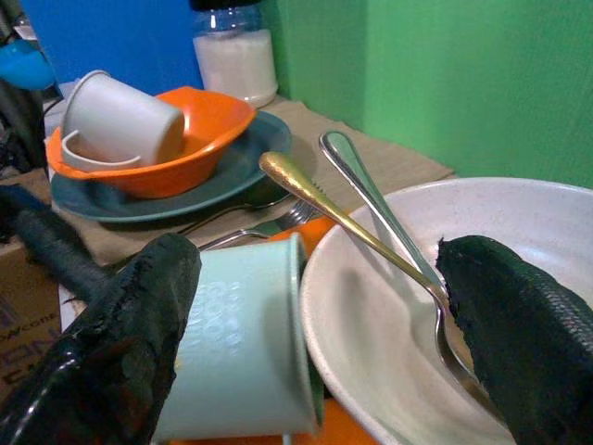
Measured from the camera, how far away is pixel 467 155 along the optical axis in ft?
1.012

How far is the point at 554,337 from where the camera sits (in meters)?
0.063

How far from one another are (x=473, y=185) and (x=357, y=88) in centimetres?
23.8

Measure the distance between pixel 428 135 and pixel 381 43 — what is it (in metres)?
0.098

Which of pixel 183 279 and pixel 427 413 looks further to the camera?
pixel 427 413

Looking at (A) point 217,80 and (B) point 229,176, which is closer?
(B) point 229,176

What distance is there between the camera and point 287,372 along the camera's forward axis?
13.3cm

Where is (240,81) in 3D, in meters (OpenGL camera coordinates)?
(-0.074, 0.186, -0.495)

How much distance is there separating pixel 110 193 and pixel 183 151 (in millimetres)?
82

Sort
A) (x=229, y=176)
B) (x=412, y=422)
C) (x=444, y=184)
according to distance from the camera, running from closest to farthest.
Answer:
(x=412, y=422) → (x=444, y=184) → (x=229, y=176)

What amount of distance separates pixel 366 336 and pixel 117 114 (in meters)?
0.256

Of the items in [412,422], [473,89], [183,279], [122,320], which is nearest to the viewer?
[122,320]

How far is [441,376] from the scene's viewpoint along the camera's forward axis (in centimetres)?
16.6

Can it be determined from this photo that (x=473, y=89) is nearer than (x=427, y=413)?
No

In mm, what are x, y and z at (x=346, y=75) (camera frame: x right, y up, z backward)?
(54, 158, -406)

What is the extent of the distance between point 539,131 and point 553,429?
0.804ft

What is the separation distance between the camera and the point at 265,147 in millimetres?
382

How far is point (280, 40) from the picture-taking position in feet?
1.631

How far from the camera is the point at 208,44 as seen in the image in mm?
480

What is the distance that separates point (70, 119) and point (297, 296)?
10.13 inches

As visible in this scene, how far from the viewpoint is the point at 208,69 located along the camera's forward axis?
0.499m

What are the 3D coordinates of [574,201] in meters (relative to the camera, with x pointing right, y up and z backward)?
(0.128, 0.009, -0.172)

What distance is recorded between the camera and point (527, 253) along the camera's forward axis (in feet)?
0.601
